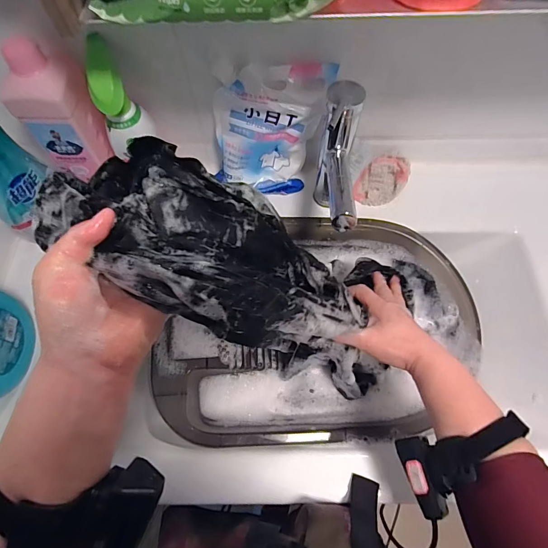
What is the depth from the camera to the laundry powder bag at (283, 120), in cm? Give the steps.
Edges: (276, 65), (276, 194)
True size across the line of sight ≈ 19.1 cm
Size in pixels = 194 - 65 = 129 px
Focal length ≈ 360 px
Depth = focal length × true size / size in pixels = 360 × 19.1 / 129 = 53.3 cm
